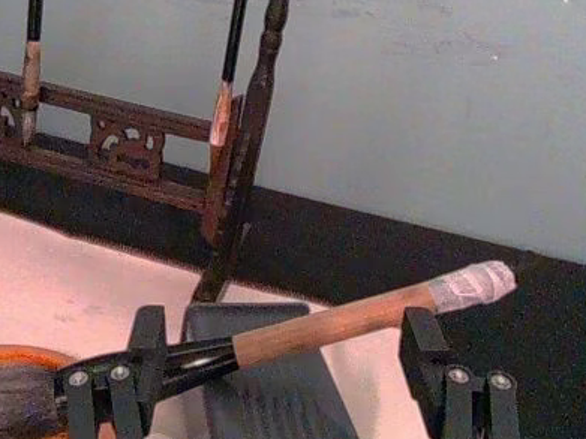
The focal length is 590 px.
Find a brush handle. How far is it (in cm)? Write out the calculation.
Location: (478, 283)
Endpoints: (234, 350), (513, 275)
Apparent size = sqrt((513 - 234)**2 + (350 - 275)**2) = 289 px
True size ~ 11.4 cm
Depth = focal length * true size / apparent size = 590 * 11.4 / 289 = 23.3 cm
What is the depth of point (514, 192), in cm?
49.2
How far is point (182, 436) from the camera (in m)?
0.265
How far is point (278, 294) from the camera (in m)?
0.381
